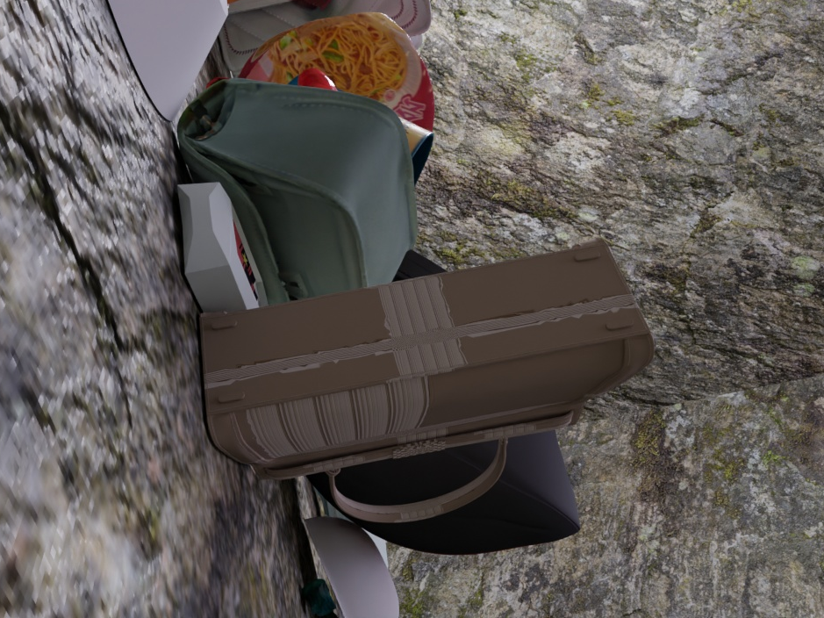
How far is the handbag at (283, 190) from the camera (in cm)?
41.9
